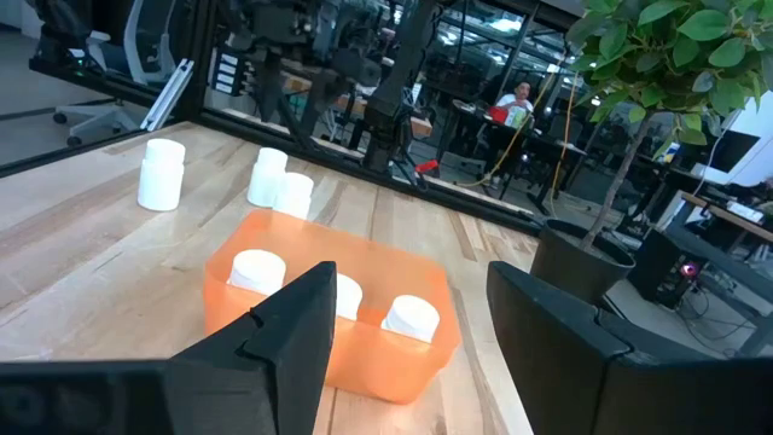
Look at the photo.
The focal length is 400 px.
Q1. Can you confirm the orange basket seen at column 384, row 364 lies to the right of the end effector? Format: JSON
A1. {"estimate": false}

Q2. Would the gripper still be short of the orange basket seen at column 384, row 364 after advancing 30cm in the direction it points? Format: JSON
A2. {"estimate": false}

